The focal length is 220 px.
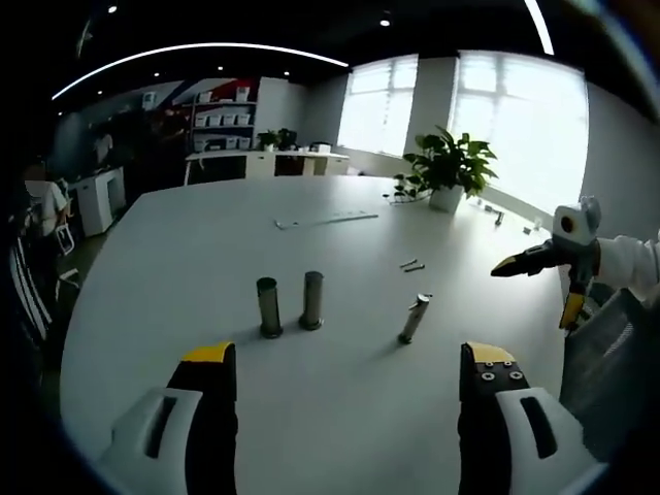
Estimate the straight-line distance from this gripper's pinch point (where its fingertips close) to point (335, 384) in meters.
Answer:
0.085

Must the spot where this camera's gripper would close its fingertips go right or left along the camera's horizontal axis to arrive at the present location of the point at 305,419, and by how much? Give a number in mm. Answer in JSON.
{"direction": "left", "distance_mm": 34}

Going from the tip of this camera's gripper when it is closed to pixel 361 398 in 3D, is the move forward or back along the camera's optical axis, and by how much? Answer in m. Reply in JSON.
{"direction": "forward", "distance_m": 0.047}

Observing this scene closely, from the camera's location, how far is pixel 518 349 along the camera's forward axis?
0.216 meters

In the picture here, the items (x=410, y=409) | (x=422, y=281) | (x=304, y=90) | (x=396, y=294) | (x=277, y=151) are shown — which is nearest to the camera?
(x=410, y=409)

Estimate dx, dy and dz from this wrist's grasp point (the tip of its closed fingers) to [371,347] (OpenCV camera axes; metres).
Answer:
(0.026, 0.043, 0.103)

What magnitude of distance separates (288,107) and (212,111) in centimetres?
188.0

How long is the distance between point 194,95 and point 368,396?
5.675m

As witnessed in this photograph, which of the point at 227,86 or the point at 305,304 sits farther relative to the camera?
the point at 227,86

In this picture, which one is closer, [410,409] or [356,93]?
[410,409]

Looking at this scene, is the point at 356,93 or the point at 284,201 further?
the point at 356,93

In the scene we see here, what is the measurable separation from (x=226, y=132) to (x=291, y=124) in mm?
1661

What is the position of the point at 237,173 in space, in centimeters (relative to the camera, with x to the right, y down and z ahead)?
(-149.3, -110.3, 268.7)

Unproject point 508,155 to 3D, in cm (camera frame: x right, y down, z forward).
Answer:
(184.7, -108.5, 175.7)

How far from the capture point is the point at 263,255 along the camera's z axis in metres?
0.348

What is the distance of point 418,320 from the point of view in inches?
8.26

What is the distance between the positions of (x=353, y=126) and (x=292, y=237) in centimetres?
406.8

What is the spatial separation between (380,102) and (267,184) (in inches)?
132.42

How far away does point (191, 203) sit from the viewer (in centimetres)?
53.2

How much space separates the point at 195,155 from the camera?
222.3 centimetres

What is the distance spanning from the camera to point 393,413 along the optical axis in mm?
150

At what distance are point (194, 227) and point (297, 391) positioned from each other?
0.417 metres

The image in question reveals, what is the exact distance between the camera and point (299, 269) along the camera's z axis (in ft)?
1.074

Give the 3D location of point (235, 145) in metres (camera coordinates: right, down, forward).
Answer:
(-2.434, -2.390, 4.083)

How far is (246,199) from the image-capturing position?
60.6 cm

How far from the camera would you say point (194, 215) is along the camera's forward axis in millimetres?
460

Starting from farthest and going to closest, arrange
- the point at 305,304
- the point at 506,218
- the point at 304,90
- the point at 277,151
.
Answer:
the point at 304,90, the point at 277,151, the point at 506,218, the point at 305,304
